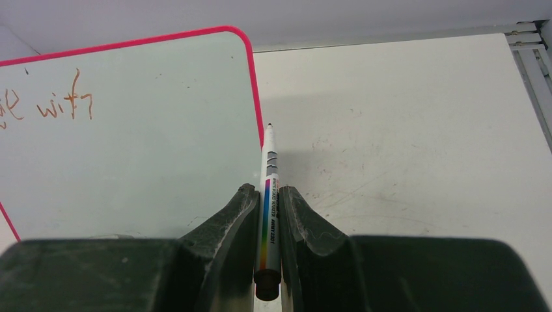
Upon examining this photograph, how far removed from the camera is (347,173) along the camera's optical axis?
446 mm

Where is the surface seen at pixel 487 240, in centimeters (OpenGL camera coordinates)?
(2.5, -1.0, -3.3)

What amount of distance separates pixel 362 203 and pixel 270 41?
1.427ft

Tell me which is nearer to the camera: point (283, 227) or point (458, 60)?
point (283, 227)

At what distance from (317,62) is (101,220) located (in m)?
0.47

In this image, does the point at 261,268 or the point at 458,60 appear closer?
the point at 261,268

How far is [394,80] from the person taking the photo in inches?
20.39

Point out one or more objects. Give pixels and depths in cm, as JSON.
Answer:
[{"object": "white marker", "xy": [269, 189], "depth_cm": 14.1}]

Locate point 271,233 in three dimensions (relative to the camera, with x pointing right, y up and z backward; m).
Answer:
(-0.001, -0.032, -0.114)

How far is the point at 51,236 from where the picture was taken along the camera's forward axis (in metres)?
0.34

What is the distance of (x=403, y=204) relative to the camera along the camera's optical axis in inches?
15.94

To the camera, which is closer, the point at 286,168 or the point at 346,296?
the point at 346,296

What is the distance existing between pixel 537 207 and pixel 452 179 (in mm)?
101

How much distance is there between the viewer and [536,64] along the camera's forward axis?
0.49 m

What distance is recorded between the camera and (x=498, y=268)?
0.03 meters

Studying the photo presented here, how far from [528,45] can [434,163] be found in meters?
0.33

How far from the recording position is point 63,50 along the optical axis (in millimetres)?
770

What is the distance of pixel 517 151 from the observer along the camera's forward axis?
40.8 centimetres
